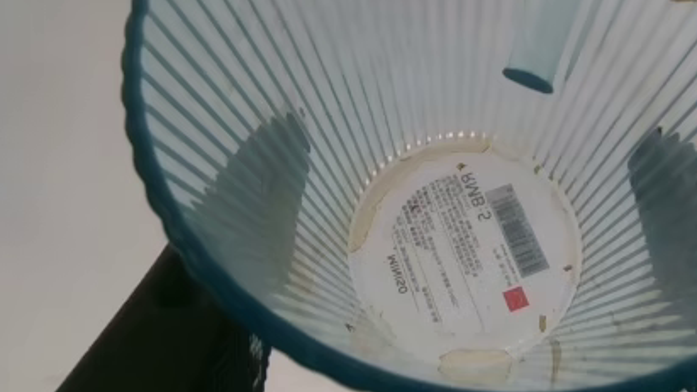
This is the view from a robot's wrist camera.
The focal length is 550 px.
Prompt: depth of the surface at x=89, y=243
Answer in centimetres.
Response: 30.1

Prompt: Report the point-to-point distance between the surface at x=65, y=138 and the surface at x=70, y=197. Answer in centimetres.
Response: 3.1

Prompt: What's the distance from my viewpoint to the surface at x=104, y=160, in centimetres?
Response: 29.1

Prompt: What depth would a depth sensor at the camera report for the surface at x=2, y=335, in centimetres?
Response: 32.2

